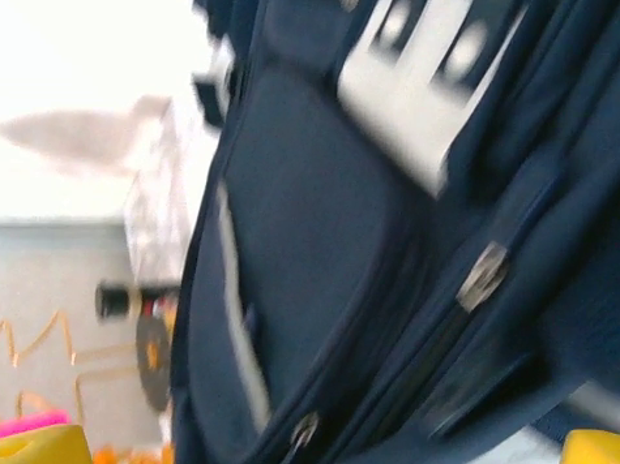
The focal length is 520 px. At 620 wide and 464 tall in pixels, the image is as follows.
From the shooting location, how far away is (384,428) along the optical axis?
0.171m

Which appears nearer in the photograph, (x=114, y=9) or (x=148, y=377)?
(x=114, y=9)

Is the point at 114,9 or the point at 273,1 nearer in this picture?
the point at 273,1

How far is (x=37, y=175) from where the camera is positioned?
0.719 meters

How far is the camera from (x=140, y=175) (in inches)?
30.31

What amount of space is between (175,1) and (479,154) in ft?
1.478

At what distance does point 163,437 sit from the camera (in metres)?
0.710

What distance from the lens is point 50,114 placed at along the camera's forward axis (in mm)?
620

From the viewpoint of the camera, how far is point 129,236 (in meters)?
0.827

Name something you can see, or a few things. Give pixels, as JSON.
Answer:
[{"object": "blurred bag", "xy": [336, 240]}]

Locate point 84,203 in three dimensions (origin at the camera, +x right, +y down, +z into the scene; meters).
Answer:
(-0.355, -0.044, 0.817)

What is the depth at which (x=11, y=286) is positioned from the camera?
783mm

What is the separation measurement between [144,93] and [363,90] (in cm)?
46.6

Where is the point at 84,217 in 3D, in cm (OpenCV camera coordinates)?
(-37.1, -2.4, 85.3)

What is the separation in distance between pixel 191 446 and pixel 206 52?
422mm

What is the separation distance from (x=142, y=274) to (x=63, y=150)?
205 millimetres

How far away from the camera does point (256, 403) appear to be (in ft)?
0.706

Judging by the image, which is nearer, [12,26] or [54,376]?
[12,26]
